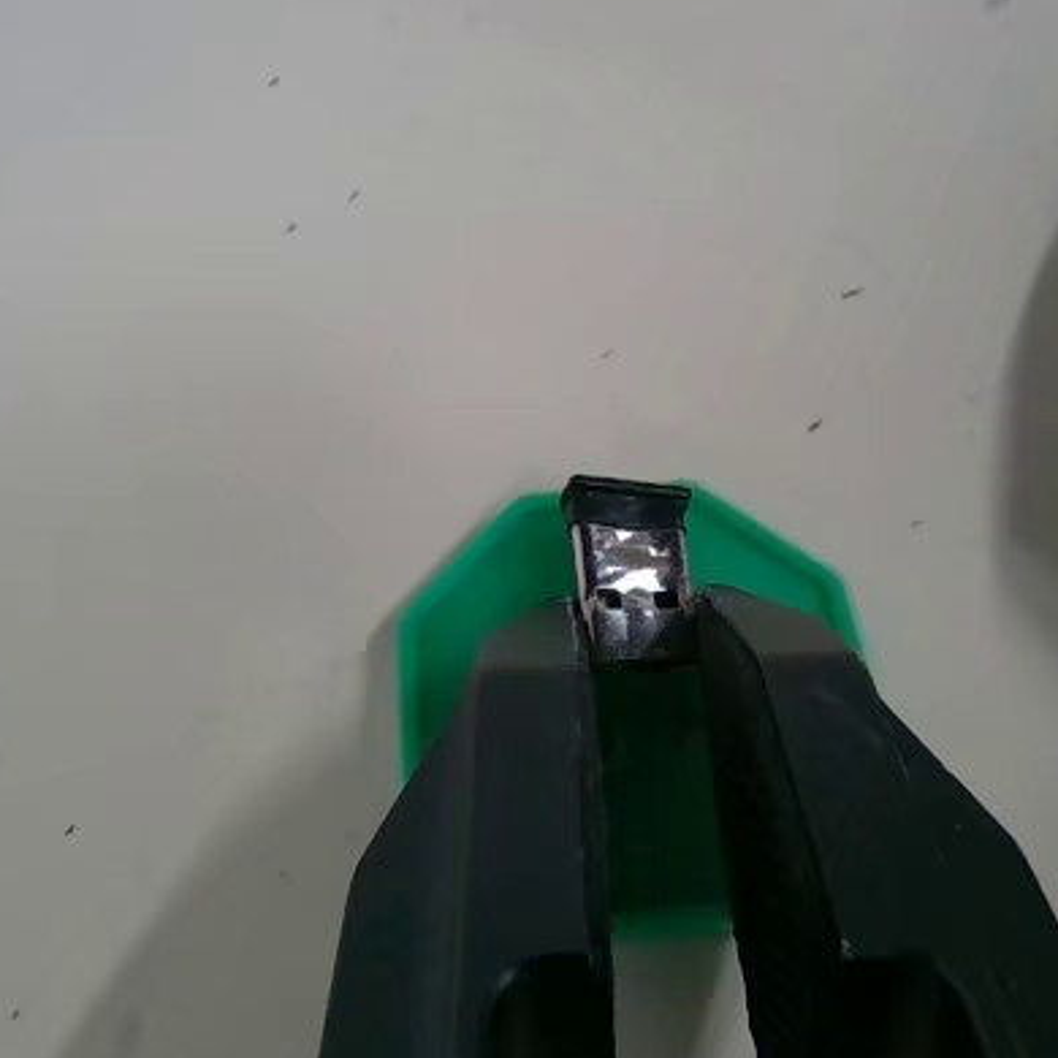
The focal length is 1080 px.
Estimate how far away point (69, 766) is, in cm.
10.5
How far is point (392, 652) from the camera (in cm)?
11.0
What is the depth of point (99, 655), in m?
0.11
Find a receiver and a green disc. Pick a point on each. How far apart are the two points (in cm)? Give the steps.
Receiver: pixel (625, 568), depth ≈ 10.1 cm
Green disc: pixel (443, 652), depth ≈ 10.8 cm
Gap across the image ≈ 2.0 cm
Depth gap = 10.8 - 10.1 = 0.7 cm
Straight-line distance = sqrt(gap across the image^2 + depth gap^2) = sqrt(2.0^2 + 0.7^2) = 2.1 cm
